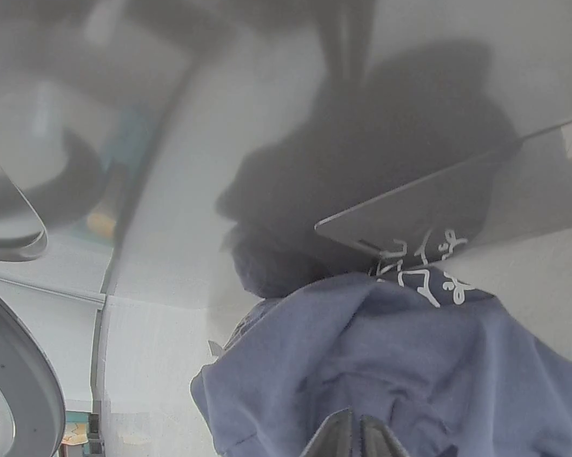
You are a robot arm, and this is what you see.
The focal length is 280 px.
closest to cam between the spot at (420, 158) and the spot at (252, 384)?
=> spot at (420, 158)
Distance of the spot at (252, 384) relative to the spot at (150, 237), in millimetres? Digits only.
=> 107
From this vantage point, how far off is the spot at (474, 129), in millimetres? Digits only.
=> 66
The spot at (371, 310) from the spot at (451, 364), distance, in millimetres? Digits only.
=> 52
